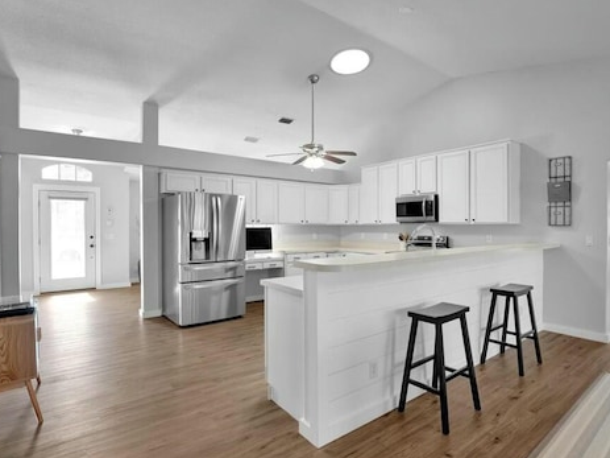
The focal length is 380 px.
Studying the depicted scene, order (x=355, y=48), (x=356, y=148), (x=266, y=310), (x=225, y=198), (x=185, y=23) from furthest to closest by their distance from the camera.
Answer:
1. (x=356, y=148)
2. (x=225, y=198)
3. (x=355, y=48)
4. (x=185, y=23)
5. (x=266, y=310)

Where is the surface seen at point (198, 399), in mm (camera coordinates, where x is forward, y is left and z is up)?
(2988, 792, -1285)

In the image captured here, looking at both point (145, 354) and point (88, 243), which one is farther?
point (88, 243)

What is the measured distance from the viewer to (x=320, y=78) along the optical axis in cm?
508

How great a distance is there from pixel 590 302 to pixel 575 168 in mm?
1542

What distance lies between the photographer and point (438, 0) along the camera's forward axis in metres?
3.34

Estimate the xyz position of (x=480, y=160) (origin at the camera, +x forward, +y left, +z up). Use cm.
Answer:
(467, -224, 87)

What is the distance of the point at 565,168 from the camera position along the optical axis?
4.19 m

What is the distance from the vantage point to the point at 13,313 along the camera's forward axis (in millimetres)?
2703

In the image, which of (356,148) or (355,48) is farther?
(356,148)

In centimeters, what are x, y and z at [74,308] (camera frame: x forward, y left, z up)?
(643, 362, -125)

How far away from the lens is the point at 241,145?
709cm

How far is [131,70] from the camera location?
182 inches

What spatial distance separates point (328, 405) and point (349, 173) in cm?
558

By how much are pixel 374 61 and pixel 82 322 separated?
17.2 ft

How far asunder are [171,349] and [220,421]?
5.89ft

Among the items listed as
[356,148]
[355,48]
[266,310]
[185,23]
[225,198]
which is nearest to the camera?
[266,310]

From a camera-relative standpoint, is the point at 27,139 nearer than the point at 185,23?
No

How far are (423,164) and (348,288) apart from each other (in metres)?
3.54

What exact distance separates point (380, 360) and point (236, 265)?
3.27 meters

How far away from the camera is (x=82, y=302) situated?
685cm

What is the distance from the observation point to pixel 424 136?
231 inches

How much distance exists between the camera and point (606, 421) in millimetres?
2391
